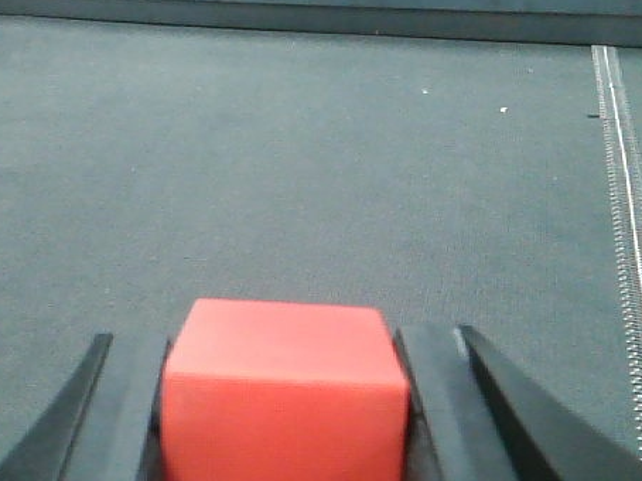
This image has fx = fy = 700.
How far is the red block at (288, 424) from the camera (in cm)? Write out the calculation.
Physical size ≈ 3.2 cm
Opposite edges: (161, 424), (405, 424)
Size in the image = 405 − 161 = 244 px
Depth = focal length × physical size ÷ size in the image = 700 × 3.2 ÷ 244 = 9.2 cm
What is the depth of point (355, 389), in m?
0.09
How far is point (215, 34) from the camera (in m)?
1.03
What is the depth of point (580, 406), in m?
0.42
